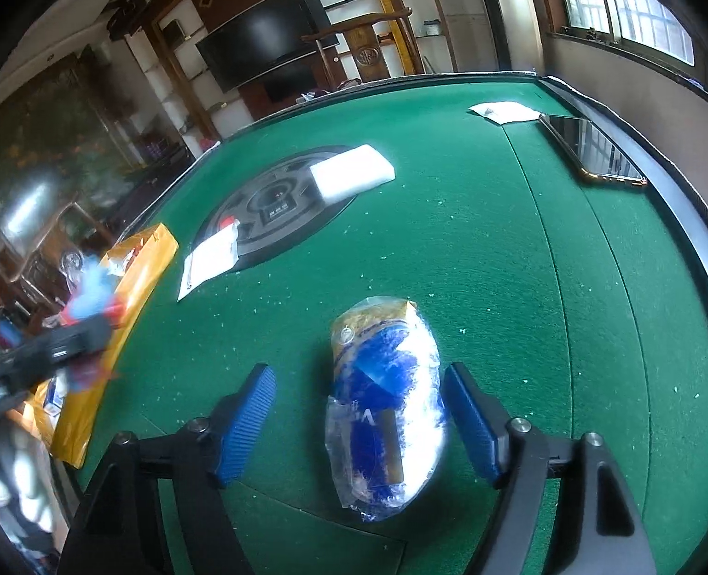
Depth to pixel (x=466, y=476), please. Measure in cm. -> 9.5 centimeters.
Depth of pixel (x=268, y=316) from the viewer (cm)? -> 19.1 centimeters.
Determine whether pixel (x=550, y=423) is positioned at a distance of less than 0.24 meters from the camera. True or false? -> True.
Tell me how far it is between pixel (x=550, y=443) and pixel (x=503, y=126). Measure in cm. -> 34.6 centimeters.
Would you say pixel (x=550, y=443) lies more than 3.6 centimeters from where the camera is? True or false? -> True.
